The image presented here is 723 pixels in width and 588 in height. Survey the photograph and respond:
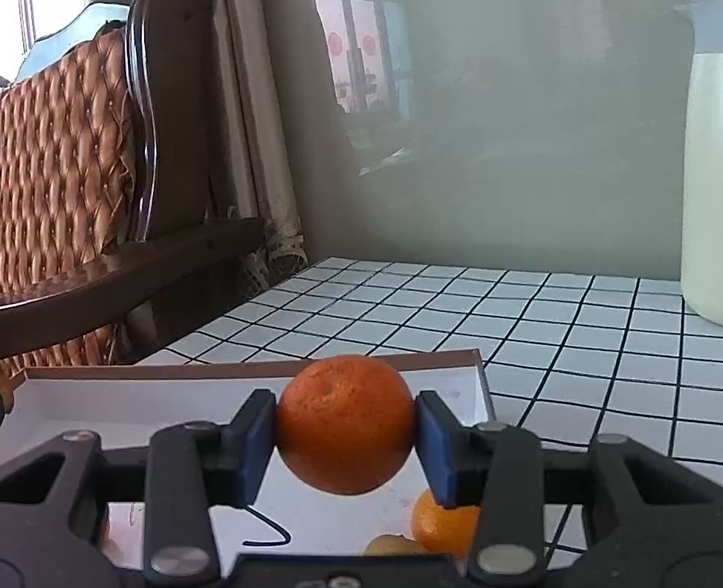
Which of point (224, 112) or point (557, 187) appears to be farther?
point (224, 112)

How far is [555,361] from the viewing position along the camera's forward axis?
386 mm

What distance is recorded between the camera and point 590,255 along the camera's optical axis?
0.553 m

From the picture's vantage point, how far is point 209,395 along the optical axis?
351mm

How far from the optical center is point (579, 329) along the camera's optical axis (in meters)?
0.426

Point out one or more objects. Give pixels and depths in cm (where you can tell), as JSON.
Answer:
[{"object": "paler fruit", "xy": [393, 544]}, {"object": "round orange", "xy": [346, 421], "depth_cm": 12.6}]

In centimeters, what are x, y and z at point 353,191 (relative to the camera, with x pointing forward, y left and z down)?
(69.2, 1.0, -12.9)

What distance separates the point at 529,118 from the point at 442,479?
0.519 metres

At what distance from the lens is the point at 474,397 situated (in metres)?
0.314

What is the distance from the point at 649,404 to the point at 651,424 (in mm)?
24

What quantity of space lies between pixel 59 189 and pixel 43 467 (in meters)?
0.726

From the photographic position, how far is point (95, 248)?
0.628m

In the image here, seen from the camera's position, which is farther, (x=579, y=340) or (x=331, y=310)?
(x=331, y=310)

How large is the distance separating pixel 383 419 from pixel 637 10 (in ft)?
1.672

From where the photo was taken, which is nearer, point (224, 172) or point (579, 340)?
point (579, 340)

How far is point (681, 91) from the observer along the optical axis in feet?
1.464

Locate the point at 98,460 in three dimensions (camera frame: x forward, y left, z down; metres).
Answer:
(0.084, 0.044, 0.029)

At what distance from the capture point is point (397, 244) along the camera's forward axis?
681 mm
